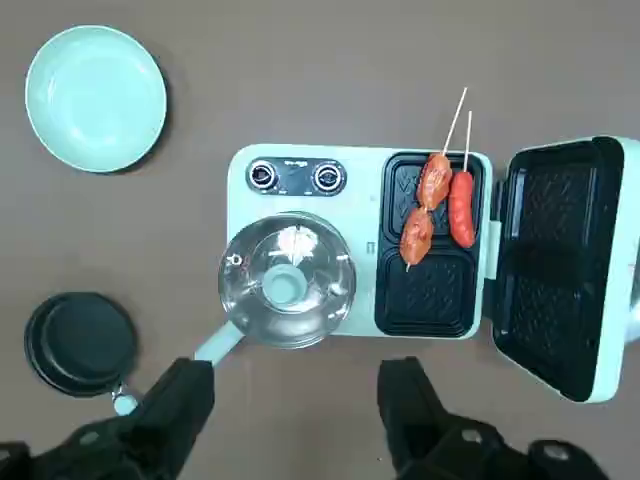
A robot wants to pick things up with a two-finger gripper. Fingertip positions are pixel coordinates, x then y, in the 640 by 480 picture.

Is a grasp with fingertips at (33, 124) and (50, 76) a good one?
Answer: No

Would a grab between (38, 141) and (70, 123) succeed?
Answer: Yes

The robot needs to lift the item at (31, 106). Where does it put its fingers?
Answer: [[77, 174], [88, 143]]

